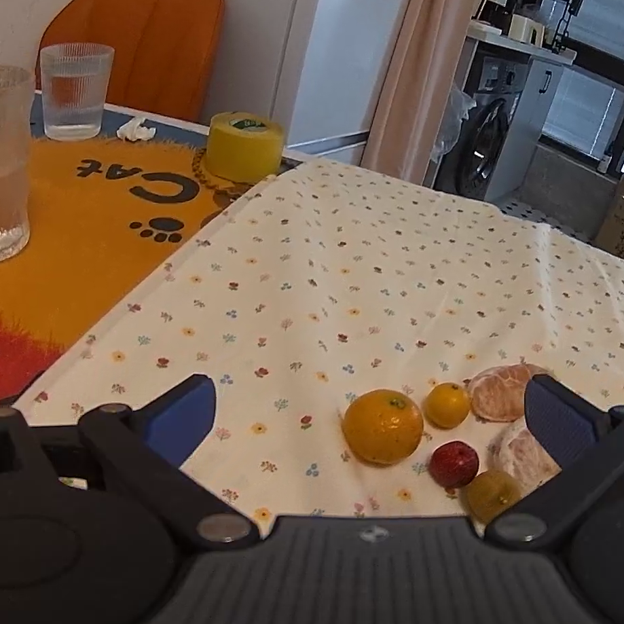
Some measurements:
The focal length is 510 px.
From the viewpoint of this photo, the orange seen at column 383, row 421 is 23.4 centimetres away.
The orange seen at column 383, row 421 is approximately 3.9 centimetres in width.
